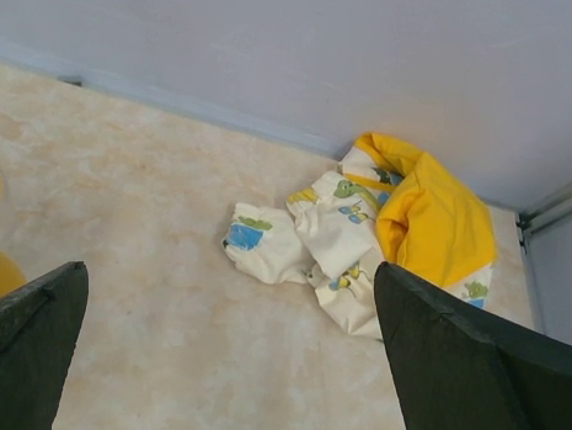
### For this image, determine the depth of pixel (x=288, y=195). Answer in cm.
56.6cm.

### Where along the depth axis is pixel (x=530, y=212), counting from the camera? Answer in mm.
714mm.

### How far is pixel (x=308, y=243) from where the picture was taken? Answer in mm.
490mm.

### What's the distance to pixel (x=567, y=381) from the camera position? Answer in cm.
6.8cm.

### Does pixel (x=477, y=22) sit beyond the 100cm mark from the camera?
No.

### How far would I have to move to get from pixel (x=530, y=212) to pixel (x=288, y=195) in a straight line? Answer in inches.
14.8in.

